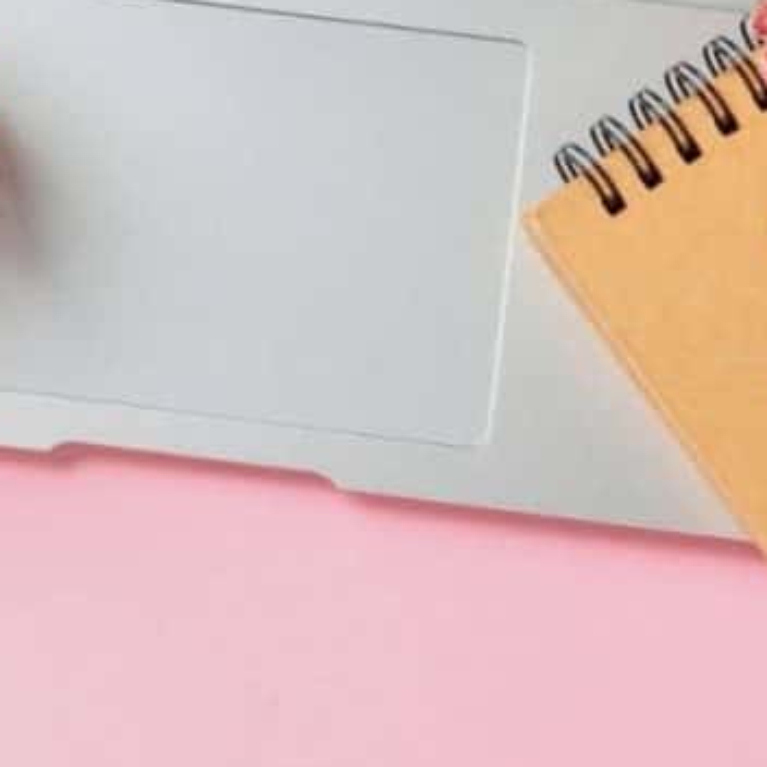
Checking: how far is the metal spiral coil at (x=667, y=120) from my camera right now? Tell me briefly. The metal spiral coil at (x=667, y=120) is at a depth of 23.8 in.
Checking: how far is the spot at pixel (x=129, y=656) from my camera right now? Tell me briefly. The spot at pixel (x=129, y=656) is at a depth of 24.3 in.
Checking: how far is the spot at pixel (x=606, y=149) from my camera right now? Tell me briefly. The spot at pixel (x=606, y=149) is at a depth of 23.8 in.
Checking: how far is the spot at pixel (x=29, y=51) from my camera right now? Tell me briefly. The spot at pixel (x=29, y=51) is at a depth of 23.9 in.
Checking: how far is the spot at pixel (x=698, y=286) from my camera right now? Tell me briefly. The spot at pixel (x=698, y=286) is at a depth of 23.7 in.
